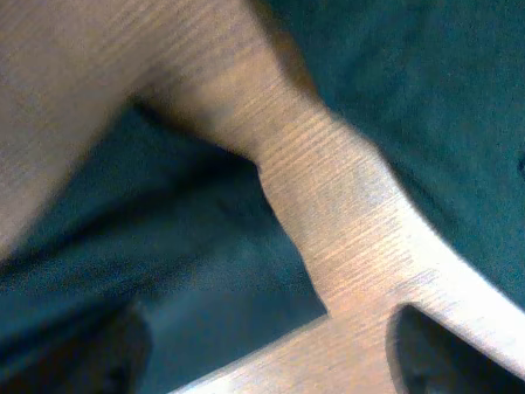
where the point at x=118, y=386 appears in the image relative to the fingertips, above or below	below
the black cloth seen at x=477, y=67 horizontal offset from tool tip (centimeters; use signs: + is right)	6
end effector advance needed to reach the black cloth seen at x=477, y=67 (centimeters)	5
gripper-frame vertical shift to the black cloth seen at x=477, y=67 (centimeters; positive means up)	6
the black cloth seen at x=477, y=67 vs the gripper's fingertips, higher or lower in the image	higher
